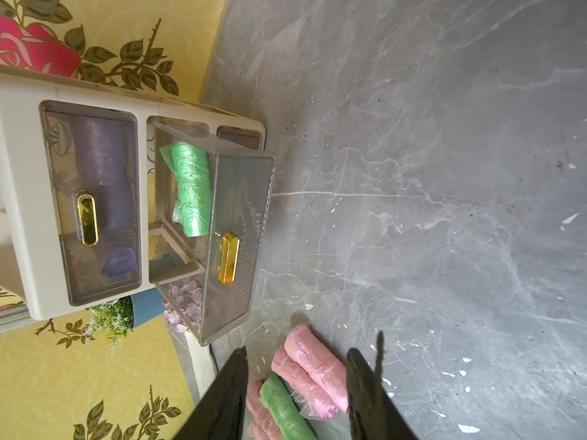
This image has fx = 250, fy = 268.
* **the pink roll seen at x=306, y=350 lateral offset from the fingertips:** Right 1.8 cm.
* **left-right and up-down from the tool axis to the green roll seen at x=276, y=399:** Left 2.3 cm; down 30.4 cm.
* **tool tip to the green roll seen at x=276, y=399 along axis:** 16.0 cm.
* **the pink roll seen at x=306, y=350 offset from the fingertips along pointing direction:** 14.9 cm.
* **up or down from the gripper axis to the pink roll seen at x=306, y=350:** Down.
